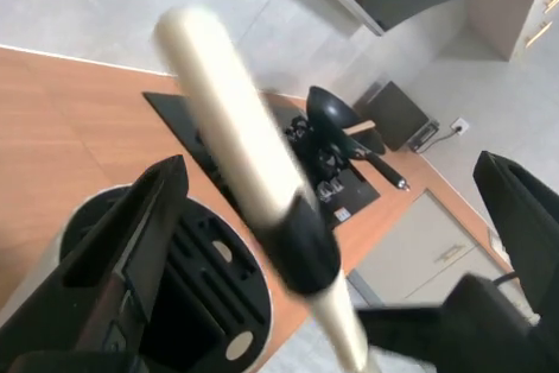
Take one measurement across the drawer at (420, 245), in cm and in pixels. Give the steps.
Actual size ≈ 60.8 cm
Edge pixels: (372, 288), (452, 217)
Size in the image = sqrt((452 - 372)^2 + (288 - 217)^2) = 107 px
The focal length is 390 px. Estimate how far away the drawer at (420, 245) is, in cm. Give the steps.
Distance from the camera = focal length * actual size / size in the image = 390 * 60.8 / 107 = 221.6 cm
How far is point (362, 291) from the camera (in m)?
2.239
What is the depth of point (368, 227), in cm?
112.1
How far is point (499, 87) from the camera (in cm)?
200.6
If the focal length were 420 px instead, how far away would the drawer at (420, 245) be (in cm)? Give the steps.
Distance from the camera = focal length * actual size / size in the image = 420 * 60.8 / 107 = 238.7 cm
